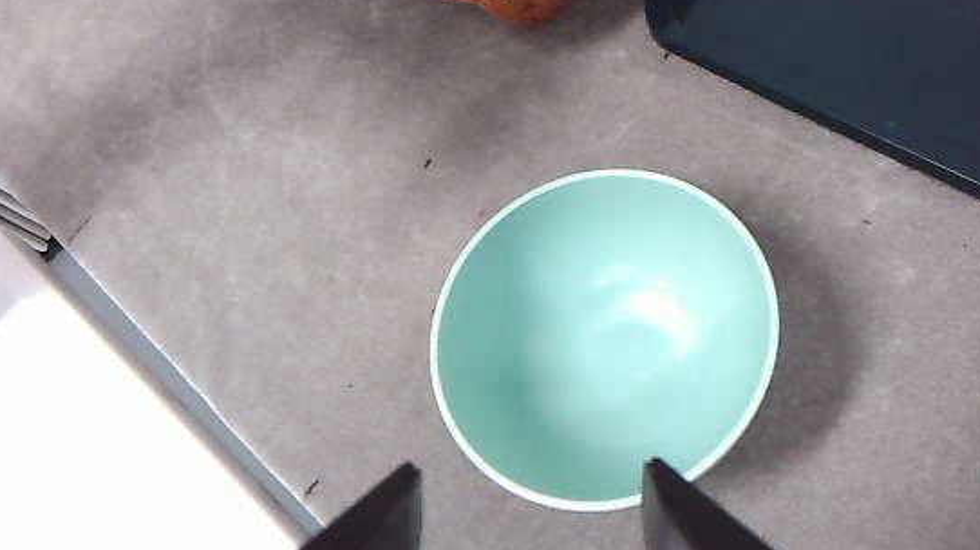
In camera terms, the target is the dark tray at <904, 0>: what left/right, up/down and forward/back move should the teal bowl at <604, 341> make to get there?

0.125 m right, then 0.140 m up, then 0.010 m forward

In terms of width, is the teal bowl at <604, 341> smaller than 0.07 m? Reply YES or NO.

NO

